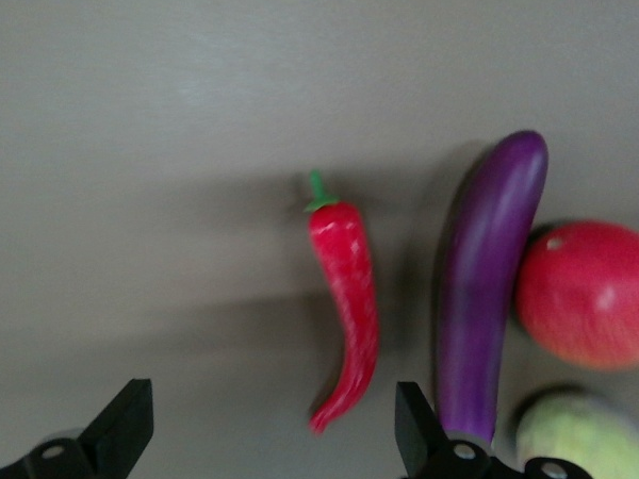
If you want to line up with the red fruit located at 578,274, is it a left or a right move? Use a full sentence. To bring the tool in line with the red fruit located at 578,274, nudge it right.
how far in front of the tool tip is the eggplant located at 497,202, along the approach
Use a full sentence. The approach-axis offset between the TCP and the eggplant located at 497,202 is 6.6 cm.
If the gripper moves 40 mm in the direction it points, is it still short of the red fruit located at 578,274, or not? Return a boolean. True
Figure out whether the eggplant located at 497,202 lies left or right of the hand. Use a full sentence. Relative to my fingers, the eggplant located at 497,202 is on my right.
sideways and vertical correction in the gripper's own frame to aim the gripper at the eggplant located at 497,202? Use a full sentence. The sideways and vertical offset from the gripper's axis to the eggplant located at 497,202 is 11.7 cm to the right and 7.3 cm up.
